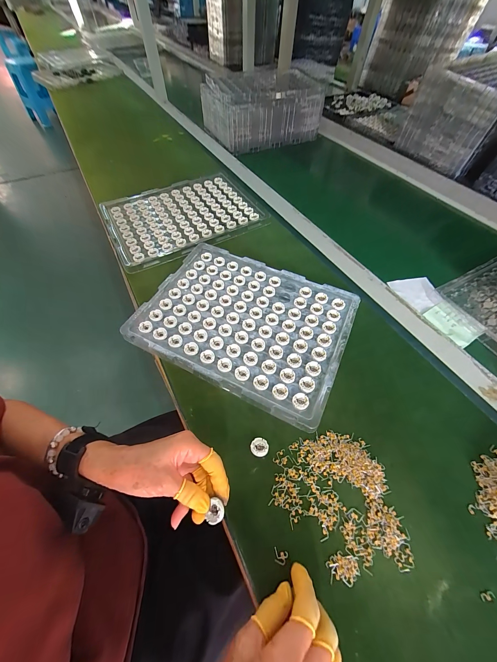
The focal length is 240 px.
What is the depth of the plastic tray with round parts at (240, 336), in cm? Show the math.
Edge pixels: (132, 313), (333, 384)
True span: about 37.3 cm
Span in pixels = sqrt((333 - 132)^2 + (384 - 313)^2) = 213 px
Depth = focal length * true span / span in pixels = 240 * 37.3 / 213 = 42.0 cm
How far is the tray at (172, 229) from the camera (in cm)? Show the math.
Edge pixels: (114, 249), (253, 202)
True span: about 35.8 cm
Span in pixels = sqrt((253 - 114)^2 + (249 - 202)^2) = 147 px
Depth = focal length * true span / span in pixels = 240 * 35.8 / 147 = 58.4 cm
